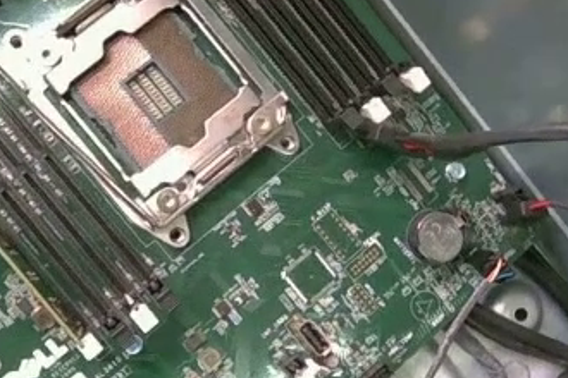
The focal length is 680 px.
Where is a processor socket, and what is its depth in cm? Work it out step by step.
Pixel: (142, 78)
Opposite edges: (81, 6), (224, 178)
Apparent size = √((224 - 81)² + (178 - 6)²) = 224 px
Physical size ≈ 8.4 cm
Distance = focal length · physical size / apparent size = 680 · 8.4 / 224 = 25.5 cm
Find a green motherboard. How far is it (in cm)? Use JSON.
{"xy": [81, 325], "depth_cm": 24.5}
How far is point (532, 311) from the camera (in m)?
0.290
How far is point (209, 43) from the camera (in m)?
0.262
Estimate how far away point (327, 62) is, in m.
0.264
